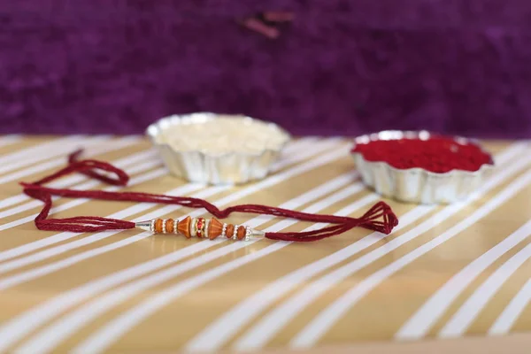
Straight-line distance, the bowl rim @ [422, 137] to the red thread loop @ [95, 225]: 17.6cm.
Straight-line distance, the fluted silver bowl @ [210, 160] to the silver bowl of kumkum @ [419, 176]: 9.3cm.
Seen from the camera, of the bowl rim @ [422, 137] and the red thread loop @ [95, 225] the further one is the bowl rim.
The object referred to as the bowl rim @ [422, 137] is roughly 7.2cm long.
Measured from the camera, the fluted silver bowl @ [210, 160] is 37.3cm away.
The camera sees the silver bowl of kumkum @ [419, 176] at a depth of 36.0cm.
